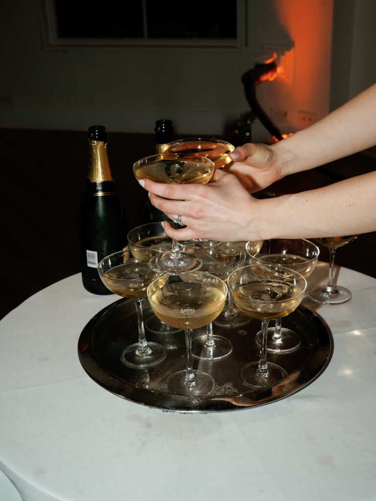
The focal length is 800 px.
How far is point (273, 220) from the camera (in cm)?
114.9
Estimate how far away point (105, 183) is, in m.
1.40
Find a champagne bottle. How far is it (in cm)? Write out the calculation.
Location: (99, 214)
Endpoints: (97, 293), (102, 125)
Size in the image = √((102 − 97)² + (293 − 125)²) = 168 px
Actual size ≈ 29.6 cm
Distance from the camera = focal length × actual size / size in the image = 800 × 29.6 / 168 = 141.0 cm
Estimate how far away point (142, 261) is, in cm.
124.4
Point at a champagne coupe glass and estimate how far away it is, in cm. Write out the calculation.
Location: (265, 307)
Endpoints: (260, 387), (268, 263)
Size in the image = √((268 − 260)² + (387 − 263)²) = 124 px
Actual size ≈ 17.1 cm
Distance from the camera = focal length × actual size / size in the image = 800 × 17.1 / 124 = 110.3 cm
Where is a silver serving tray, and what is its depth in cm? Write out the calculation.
Location: (223, 371)
Endpoints: (78, 355), (327, 363)
Size in the image = √((327 − 78)² + (363 − 355)²) = 249 px
Actual size ≈ 35.6 cm
Distance from the camera = focal length × actual size / size in the image = 800 × 35.6 / 249 = 114.4 cm
